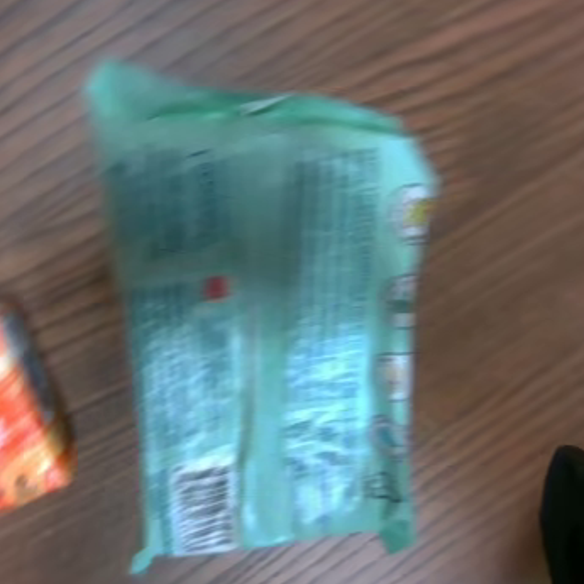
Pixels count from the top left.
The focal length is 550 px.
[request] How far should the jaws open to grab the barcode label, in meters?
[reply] 0.015
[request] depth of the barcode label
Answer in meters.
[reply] 0.140
